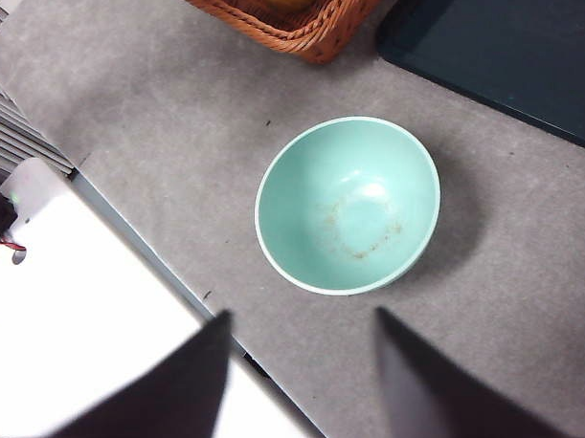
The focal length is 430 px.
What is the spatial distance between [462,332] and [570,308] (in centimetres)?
6.2

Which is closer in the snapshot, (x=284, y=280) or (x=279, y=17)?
(x=284, y=280)

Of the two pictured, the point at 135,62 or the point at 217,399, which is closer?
the point at 217,399

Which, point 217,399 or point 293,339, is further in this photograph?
point 293,339

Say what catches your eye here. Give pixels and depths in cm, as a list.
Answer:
- basket (317, 36): 31.5 cm

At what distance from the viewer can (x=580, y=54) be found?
294mm

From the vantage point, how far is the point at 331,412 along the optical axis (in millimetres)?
283

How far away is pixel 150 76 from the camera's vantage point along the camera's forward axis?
46.3 cm

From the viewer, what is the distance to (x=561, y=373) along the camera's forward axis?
0.24m

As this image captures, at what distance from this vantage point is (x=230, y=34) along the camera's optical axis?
1.437 ft

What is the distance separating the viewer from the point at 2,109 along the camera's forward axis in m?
1.39

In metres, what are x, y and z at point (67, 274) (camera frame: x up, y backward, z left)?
(-0.053, -0.411, 0.211)

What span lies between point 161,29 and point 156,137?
0.14 meters

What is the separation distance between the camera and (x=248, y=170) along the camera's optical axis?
374 millimetres

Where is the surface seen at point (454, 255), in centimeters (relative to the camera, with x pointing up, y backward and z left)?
(-2.5, -28.7, -10.8)

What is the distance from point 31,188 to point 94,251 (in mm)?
131

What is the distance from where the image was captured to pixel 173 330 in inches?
13.76
